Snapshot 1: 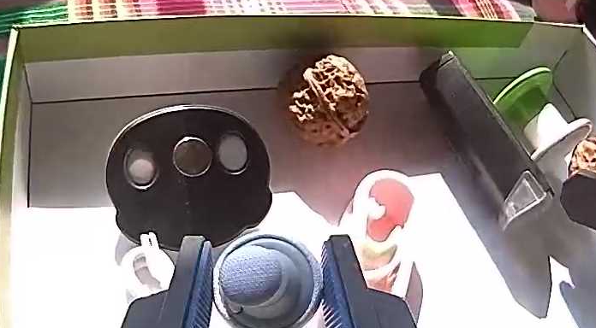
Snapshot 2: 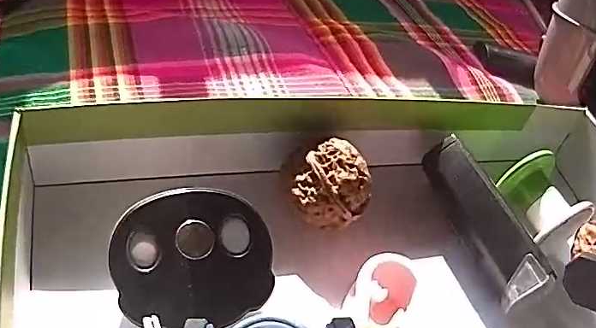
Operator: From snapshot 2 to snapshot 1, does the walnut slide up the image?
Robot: Yes
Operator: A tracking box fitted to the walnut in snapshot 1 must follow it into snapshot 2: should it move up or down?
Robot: Down
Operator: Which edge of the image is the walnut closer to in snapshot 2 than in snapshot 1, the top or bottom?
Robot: Bottom
